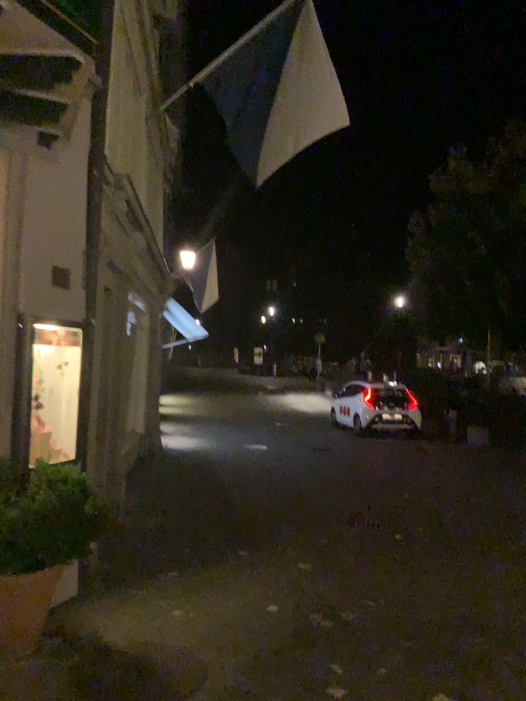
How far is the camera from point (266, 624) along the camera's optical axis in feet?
12.6

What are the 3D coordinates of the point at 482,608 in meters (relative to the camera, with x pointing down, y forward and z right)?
(1.90, 4.22, 1.58)

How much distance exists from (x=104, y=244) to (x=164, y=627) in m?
2.82

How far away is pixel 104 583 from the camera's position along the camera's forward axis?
4445 mm

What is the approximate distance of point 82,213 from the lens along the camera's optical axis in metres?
4.12

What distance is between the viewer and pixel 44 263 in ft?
12.6

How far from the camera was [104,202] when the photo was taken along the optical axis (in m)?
4.49

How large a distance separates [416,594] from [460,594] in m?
0.34

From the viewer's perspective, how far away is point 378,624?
3910 millimetres

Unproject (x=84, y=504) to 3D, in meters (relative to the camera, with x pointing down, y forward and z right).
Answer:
(0.89, 3.24, -0.97)

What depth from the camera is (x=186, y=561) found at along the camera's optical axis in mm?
4945

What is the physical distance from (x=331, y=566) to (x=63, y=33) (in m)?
4.28

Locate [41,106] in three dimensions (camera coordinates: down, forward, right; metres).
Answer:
(-1.31, 3.27, -1.23)

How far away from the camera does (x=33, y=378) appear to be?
3.83 metres

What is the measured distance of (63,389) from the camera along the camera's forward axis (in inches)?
163

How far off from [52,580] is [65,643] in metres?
0.46
